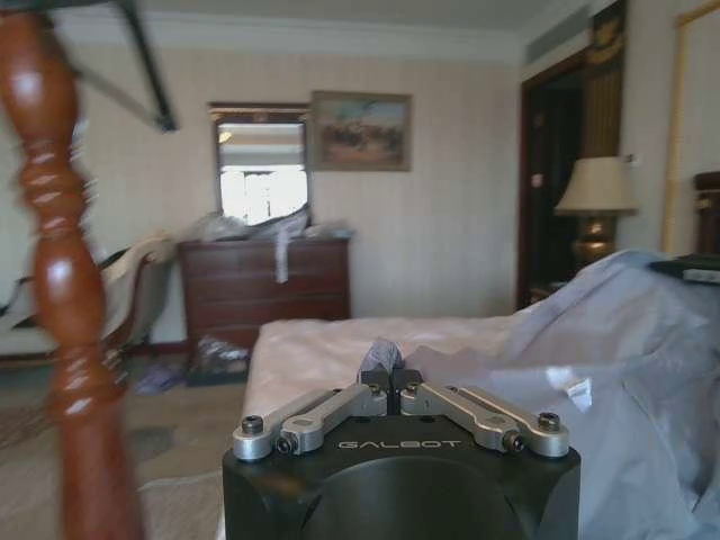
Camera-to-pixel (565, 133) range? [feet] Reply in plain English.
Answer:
12.0ft.
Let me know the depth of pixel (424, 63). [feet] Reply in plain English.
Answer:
Close to 11.9ft.
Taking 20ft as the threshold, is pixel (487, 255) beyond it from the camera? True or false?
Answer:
false
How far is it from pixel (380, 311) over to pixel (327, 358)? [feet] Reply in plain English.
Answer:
Estimated: 8.3ft.
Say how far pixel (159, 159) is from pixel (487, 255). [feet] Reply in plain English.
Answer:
About 9.2ft.
